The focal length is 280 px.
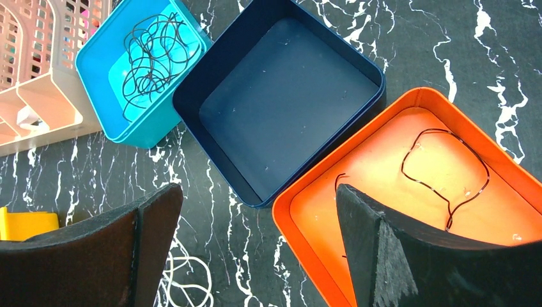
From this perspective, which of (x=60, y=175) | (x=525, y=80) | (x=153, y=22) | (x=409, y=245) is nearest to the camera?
(x=409, y=245)

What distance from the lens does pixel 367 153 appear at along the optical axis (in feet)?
0.957

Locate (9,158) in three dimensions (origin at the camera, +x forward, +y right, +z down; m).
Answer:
(0.557, -0.531, 0.005)

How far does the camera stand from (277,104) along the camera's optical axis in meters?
0.342

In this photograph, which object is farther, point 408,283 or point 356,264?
point 356,264

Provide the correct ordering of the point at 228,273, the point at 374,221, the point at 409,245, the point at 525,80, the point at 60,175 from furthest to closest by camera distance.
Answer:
the point at 60,175, the point at 228,273, the point at 525,80, the point at 374,221, the point at 409,245

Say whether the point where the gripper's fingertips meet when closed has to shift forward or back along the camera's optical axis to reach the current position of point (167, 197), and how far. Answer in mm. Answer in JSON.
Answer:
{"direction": "back", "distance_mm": 21}

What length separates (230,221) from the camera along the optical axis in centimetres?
34.5

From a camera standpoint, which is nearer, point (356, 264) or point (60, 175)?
point (356, 264)

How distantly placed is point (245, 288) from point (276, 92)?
23.8cm

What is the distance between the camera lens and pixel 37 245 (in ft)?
0.202

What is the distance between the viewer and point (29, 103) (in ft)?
1.395

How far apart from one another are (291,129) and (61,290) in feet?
0.930

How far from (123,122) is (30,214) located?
21.4cm

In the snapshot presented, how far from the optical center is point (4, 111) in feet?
1.497

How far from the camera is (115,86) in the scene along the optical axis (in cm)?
46.1

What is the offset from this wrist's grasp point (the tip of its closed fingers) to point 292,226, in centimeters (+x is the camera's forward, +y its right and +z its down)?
(15.0, 3.0, 5.8)

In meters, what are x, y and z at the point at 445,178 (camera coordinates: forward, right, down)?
(0.262, 0.166, 0.021)

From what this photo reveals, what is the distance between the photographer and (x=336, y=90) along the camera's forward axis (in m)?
0.316

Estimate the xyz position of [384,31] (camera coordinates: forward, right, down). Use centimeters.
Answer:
(30.8, 12.6, -13.9)

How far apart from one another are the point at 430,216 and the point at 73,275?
281mm

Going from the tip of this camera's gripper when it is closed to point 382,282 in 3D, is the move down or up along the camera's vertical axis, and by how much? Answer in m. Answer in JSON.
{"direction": "down", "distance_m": 0.023}

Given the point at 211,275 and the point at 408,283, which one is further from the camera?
the point at 211,275

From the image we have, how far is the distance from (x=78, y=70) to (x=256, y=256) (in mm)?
382

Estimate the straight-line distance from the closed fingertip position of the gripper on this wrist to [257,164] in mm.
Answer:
191

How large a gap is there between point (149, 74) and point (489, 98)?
0.439 metres

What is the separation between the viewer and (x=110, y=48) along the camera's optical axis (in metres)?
0.444
